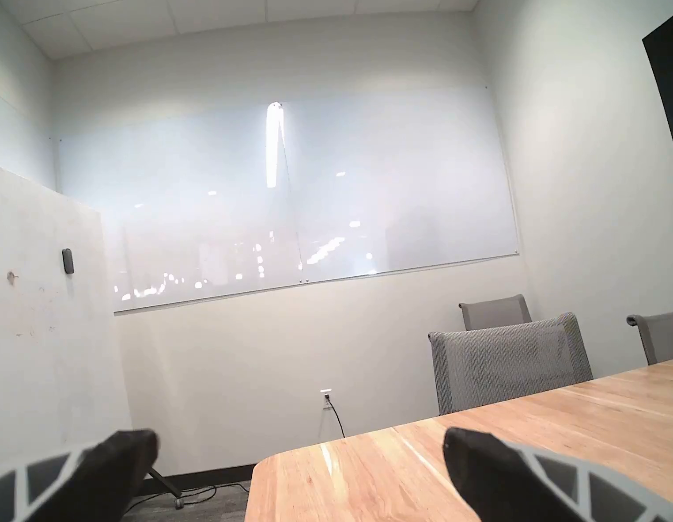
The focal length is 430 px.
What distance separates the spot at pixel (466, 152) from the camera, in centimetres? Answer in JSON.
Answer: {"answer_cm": 300.1}
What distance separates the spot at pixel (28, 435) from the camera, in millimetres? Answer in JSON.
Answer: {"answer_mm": 1412}
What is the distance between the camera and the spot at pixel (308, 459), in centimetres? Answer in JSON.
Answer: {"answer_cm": 80.7}
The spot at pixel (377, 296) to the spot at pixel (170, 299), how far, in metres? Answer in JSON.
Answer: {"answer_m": 1.324}
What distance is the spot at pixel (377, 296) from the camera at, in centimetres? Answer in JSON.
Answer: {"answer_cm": 278.5}
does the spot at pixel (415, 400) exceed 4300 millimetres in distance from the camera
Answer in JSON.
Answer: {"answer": false}
